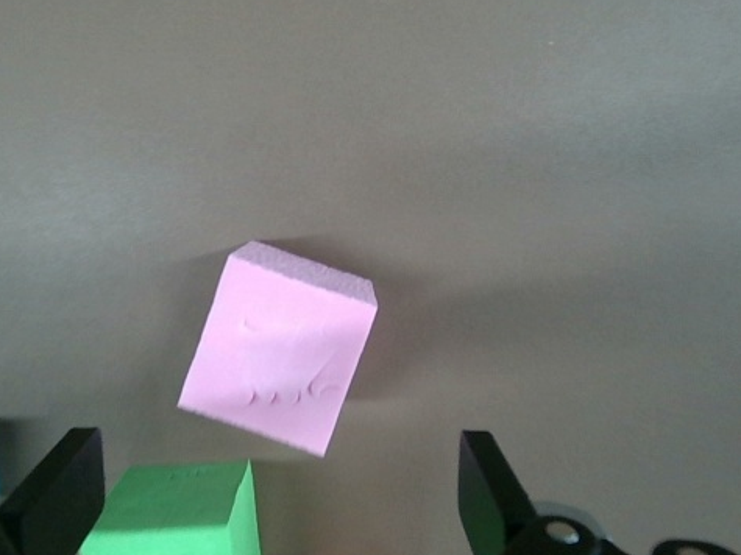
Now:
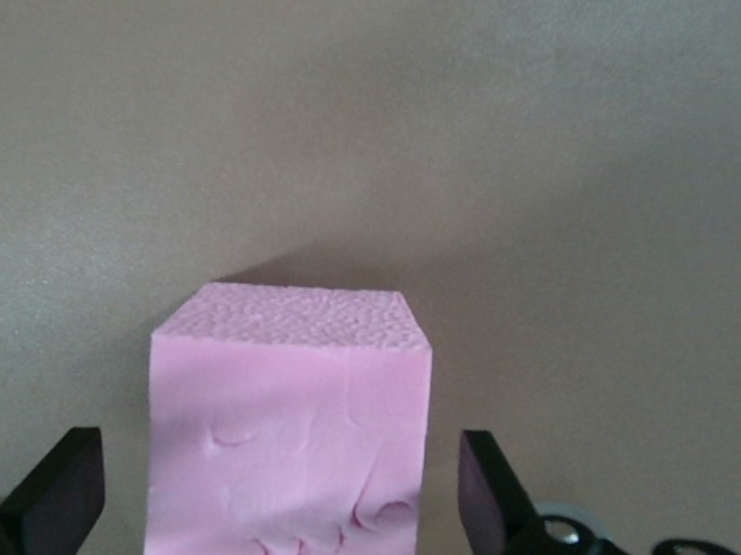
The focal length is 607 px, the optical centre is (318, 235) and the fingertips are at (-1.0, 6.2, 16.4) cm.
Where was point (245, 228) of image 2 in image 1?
[286, 213]
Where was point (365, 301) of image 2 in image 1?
[348, 278]
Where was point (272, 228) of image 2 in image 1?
[303, 218]
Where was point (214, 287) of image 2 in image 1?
[257, 244]
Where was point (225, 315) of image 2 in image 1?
[266, 259]
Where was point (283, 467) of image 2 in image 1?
[279, 349]
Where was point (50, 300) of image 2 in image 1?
[147, 224]
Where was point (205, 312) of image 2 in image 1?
[254, 254]
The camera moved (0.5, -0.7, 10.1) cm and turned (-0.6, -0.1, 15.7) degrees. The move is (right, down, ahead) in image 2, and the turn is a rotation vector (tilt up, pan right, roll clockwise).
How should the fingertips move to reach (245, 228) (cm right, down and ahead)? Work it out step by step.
Match in image 1: (286, 213)
Lens distortion: small
Without the rotation = (286, 213) rotated by (0.6, 0.1, -15.7) degrees = (281, 216)
Shift in x = 281 - 245 = 36 px
Pixels from centre = 281 - 318 = -37 px
Depth = (focal length * move right - pixels from centre * move ahead) / shift = (607 * 0.5 - (-37) * 10.1) / 36 = (303.5 - (-373.7)) / 36 = 677.2 / 36 = 18.8 cm
Right of the camera = (x - centre x) * depth / focal length = (245 - 318) * 18.8 / 607 = -2.3 cm
Down from the camera = (y - centre y) * depth / focal length = (228 - 235) * 18.8 / 607 = -0.2 cm
From the fingertips = (right, down, depth) - fingertips = (-2.3, -0.2, 18.8) - (-1.0, 6.2, 16.4) = (-1.3, -6.4, 2.4) cm
Between the fingers? no
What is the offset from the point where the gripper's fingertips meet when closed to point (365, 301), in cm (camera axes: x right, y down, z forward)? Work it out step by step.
Match in image 1: (348, 278)
Lens distortion: small
Without the rotation = (348, 278) rotated by (0.6, 0.1, -15.7) degrees = (359, 262)
Shift in y = 262 - 301 = -39 px
Pixels from centre = 262 - 235 = 27 px
Depth = (focal length * move down - pixels from centre * move ahead) / shift = (607 * (-0.7) - 27 * 10.1) / (-39) = (-424.9 - 272.7) / (-39) = -697.6 / (-39) = 17.9 cm
Right of the camera = (x - centre x) * depth / focal length = (365 - 318) * 17.9 / 607 = 1.4 cm
Down from the camera = (y - centre y) * depth / focal length = (301 - 235) * 17.9 / 607 = 1.9 cm
From the fingertips = (right, down, depth) - fingertips = (1.4, 1.9, 17.9) - (-1.0, 6.2, 16.4) = (2.4, -4.3, 1.5) cm
Between the fingers? no
